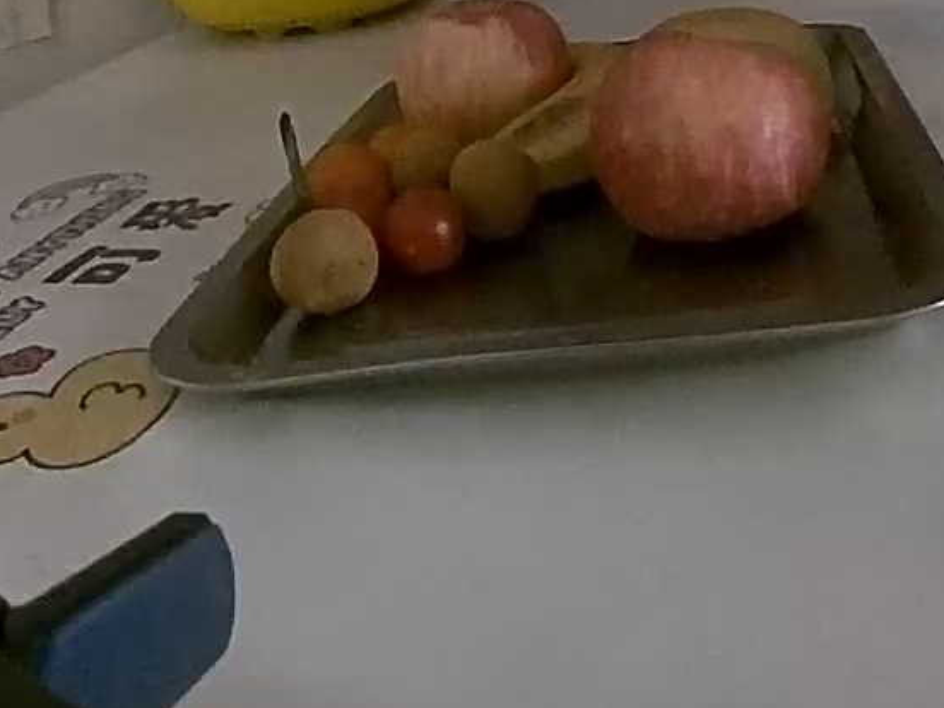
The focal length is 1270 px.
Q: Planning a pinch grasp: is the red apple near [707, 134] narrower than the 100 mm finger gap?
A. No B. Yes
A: B
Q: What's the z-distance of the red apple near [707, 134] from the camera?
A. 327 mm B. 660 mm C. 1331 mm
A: A
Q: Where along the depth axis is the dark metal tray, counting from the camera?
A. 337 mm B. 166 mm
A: A
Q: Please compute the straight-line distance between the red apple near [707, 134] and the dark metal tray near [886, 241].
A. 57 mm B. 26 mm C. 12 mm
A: A
